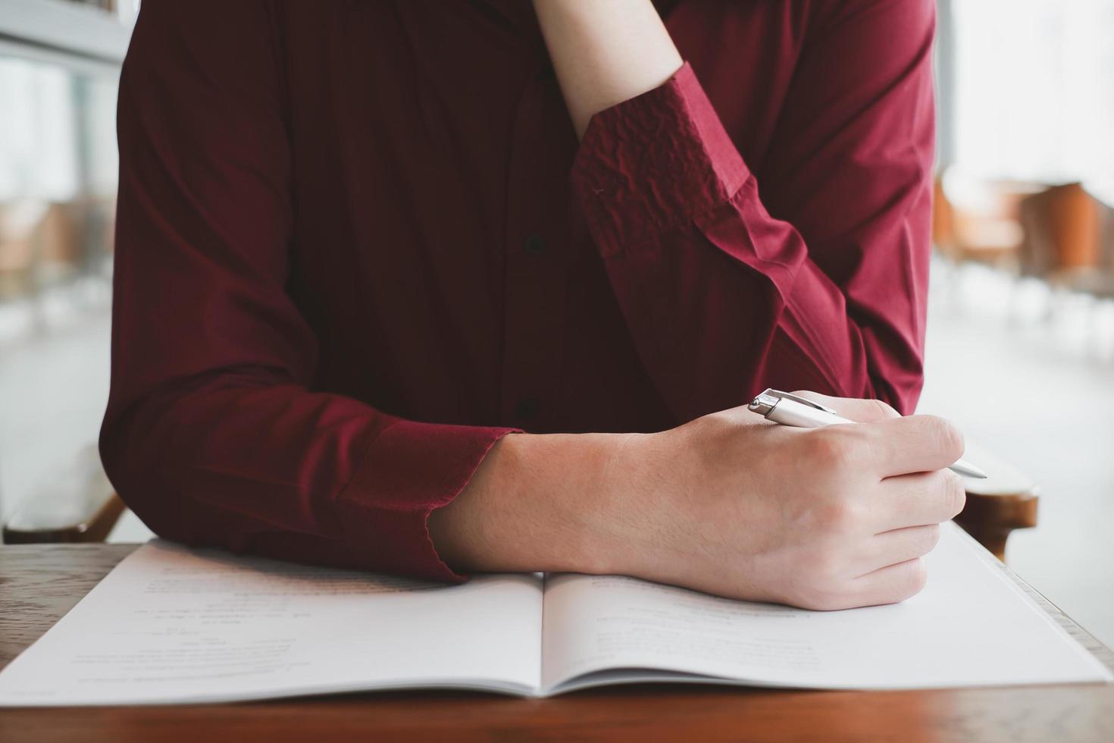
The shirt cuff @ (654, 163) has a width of 0.06 metres.
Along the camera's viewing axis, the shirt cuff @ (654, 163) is 0.67 metres out.
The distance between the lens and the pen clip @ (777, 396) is 0.57 metres.
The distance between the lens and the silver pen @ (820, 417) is 0.57 metres.
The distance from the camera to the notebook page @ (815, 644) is 0.53 metres.
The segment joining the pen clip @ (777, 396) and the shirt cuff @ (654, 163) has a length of 0.15 metres.
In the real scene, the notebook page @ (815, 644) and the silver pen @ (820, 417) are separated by 0.09 metres, point to point.
